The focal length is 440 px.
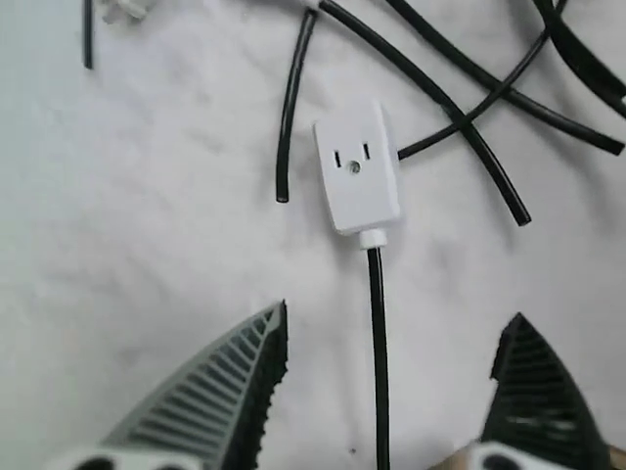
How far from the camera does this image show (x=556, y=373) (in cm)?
9.4

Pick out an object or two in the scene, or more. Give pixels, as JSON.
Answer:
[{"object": "black cable", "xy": [377, 343]}, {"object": "loose cables", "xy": [456, 111]}]

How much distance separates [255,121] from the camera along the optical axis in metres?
0.20

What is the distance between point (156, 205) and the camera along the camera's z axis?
0.22 m

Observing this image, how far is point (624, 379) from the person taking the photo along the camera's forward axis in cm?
18.0

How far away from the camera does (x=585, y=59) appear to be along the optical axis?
0.16 m

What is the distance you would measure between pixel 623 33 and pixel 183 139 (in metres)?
0.19

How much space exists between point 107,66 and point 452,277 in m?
0.19

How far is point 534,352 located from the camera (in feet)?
0.33

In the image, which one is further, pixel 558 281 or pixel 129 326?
pixel 129 326

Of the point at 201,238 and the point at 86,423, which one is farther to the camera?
the point at 86,423

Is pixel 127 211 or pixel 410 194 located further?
pixel 127 211

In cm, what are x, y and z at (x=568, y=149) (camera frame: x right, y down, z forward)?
(10.2, -3.5, 17.8)

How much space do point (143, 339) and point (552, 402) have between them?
194 mm

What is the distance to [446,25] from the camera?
18.5 centimetres

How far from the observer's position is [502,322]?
0.618ft

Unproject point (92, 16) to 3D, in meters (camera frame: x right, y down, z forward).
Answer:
(-0.109, -0.108, 0.218)

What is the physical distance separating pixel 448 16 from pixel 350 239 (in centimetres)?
10.2
